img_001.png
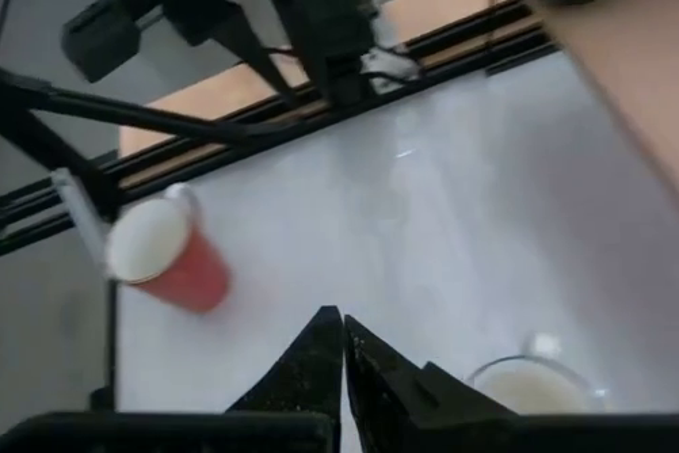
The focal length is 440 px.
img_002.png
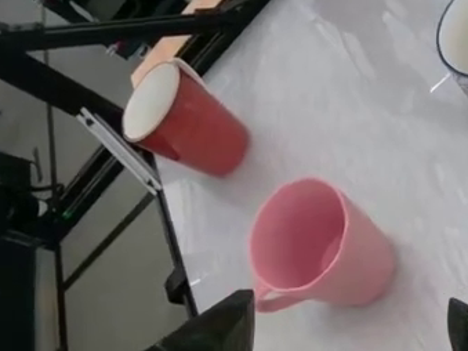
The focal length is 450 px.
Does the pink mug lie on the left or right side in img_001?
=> left
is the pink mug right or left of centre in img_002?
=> right
